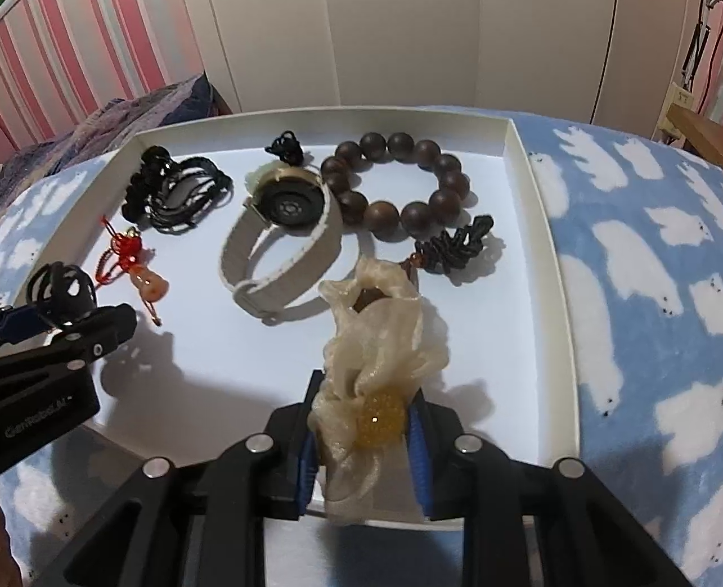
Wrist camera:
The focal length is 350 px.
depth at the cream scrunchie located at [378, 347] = 0.107m.
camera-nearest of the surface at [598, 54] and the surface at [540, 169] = The surface at [540, 169].
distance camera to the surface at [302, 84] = 0.864m.
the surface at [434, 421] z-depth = 0.090m.
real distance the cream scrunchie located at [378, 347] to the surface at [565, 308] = 0.078m.
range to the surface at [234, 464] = 0.068m.
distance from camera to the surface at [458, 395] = 0.141m.
